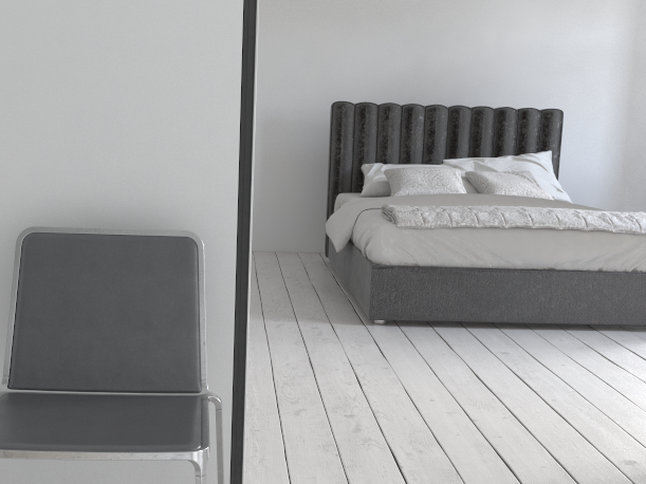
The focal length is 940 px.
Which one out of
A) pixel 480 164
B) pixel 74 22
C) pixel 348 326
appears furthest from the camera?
pixel 480 164

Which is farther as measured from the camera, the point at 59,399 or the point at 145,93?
the point at 145,93

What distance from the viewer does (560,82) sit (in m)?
7.33

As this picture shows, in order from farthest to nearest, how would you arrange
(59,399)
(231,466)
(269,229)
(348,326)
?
(269,229)
(348,326)
(231,466)
(59,399)

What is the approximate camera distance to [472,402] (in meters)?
3.62

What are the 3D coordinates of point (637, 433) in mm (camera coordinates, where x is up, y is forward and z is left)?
(-674, 3336, -1099)

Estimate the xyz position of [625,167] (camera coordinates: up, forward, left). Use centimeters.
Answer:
(58, 747, -235)

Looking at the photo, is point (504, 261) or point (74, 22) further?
point (504, 261)

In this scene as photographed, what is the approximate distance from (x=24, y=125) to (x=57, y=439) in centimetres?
80

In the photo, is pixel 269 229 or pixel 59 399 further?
pixel 269 229

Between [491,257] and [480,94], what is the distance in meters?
2.75

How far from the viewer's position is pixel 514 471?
9.53ft

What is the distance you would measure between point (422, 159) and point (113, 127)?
4806 millimetres

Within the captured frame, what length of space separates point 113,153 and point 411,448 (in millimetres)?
1475

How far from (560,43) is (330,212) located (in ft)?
7.35

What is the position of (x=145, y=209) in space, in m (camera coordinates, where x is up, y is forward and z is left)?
(0.08, 2.20, 0.42)

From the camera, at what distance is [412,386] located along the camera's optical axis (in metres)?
3.79

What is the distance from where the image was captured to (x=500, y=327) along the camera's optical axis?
4960mm

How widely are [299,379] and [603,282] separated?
1935 millimetres

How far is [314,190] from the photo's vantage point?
7.26 meters

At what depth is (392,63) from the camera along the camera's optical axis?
283 inches

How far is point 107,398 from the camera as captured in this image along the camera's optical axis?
2.00m

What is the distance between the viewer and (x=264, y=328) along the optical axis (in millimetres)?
4752
